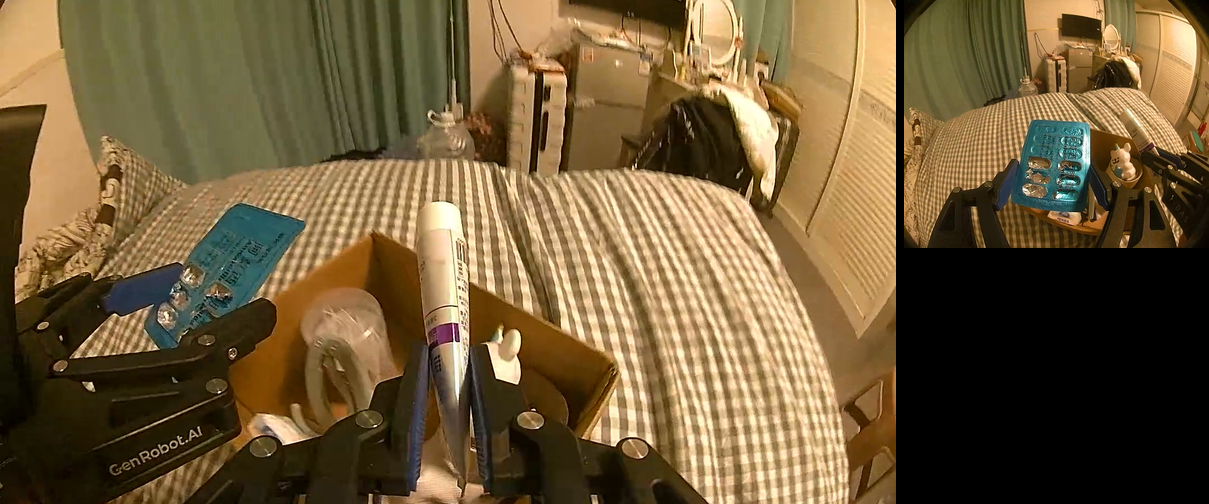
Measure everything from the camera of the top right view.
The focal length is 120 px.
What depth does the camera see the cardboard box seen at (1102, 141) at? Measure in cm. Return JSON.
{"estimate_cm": 23.4}

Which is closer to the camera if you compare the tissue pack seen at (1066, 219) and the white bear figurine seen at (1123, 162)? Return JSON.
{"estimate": "tissue pack"}

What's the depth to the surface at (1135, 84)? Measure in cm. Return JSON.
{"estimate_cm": 90.0}

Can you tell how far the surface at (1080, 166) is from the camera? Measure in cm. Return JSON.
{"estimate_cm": 9.9}

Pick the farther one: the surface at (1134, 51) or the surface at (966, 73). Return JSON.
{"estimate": "surface at (1134, 51)"}

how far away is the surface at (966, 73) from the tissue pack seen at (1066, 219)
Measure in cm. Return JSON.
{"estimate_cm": 181.2}

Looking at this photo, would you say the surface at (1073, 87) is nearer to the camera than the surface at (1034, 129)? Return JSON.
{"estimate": false}

